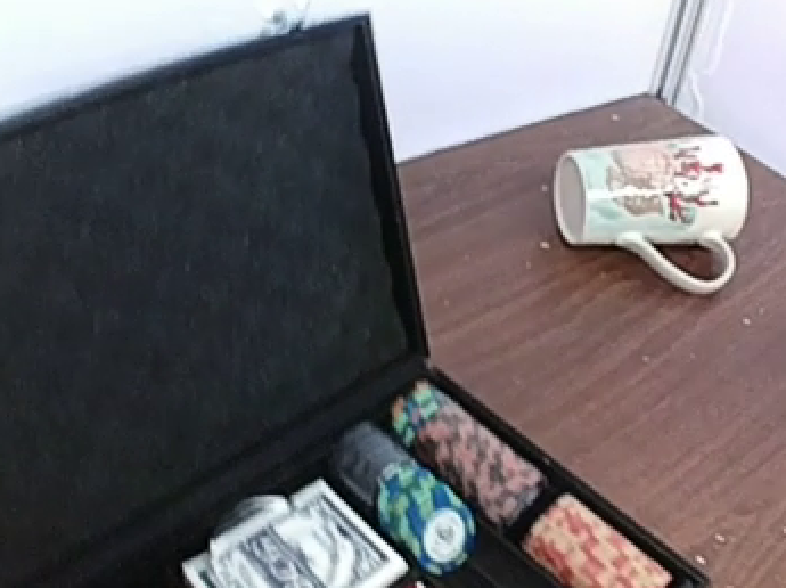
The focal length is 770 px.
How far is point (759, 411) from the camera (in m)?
0.50
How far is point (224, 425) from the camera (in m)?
0.37
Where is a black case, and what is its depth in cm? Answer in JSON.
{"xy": [101, 317], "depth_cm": 31.2}
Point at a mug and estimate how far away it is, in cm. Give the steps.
Pixel: (639, 197)
Endpoints: (557, 215), (746, 215)
Span in the image = 746 - 557 = 189 px
Actual span ≈ 15.5 cm
Depth = focal length · actual span / span in the image = 770 · 15.5 / 189 = 63.1 cm
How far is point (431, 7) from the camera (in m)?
0.62
